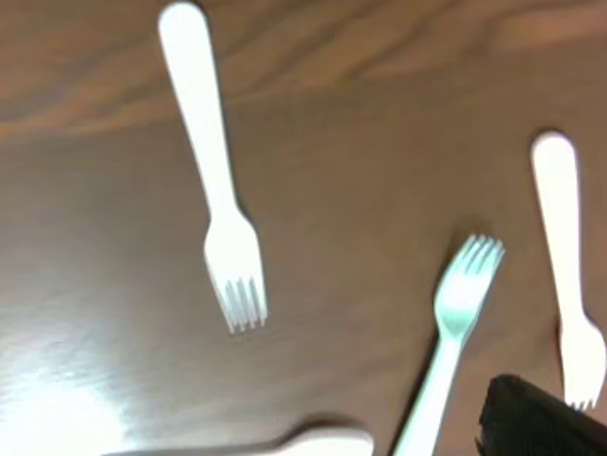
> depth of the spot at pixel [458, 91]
11.4 in
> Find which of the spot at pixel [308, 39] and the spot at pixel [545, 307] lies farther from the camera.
The spot at pixel [545, 307]
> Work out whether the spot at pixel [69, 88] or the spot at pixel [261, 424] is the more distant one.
The spot at pixel [261, 424]
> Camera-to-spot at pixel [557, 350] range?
13.0 in
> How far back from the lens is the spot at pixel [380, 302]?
11.8 in
